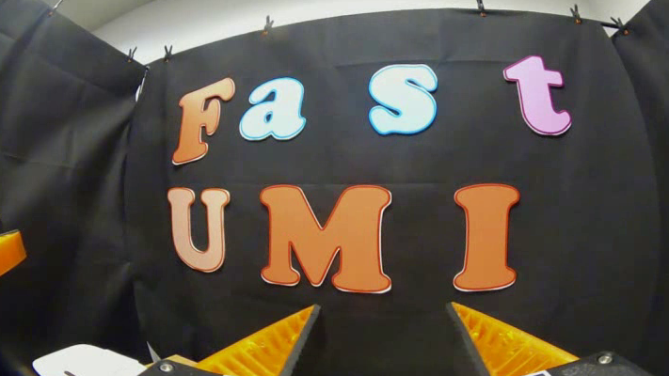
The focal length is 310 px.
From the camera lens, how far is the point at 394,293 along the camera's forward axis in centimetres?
72.1

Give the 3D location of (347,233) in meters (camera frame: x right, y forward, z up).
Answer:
(0.033, 0.779, -0.136)

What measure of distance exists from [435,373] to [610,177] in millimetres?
798

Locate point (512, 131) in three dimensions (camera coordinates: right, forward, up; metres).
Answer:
(0.476, 0.697, 0.174)

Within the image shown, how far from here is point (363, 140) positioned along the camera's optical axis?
0.816m

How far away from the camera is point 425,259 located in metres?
0.712

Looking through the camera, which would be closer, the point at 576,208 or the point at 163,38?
the point at 576,208

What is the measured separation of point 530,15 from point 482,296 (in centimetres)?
107.2

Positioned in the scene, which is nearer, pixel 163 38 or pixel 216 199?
pixel 216 199

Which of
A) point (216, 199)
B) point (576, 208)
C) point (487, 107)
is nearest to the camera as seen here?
point (576, 208)

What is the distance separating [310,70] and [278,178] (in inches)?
16.31

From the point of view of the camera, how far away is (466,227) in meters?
0.695

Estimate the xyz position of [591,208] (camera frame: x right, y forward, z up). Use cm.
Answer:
(67.7, 58.8, -7.3)

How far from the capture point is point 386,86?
0.827m

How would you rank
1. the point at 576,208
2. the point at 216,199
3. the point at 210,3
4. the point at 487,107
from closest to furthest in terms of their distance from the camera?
the point at 576,208 → the point at 487,107 → the point at 216,199 → the point at 210,3

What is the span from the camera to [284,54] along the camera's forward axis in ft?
3.186

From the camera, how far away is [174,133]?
3.519ft

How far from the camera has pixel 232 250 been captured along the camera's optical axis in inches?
35.01

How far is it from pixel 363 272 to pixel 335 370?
367mm

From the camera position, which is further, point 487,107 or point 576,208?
point 487,107

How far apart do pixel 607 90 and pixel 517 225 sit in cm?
60.8

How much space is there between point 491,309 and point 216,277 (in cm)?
82.6

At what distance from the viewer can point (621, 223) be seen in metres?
0.543
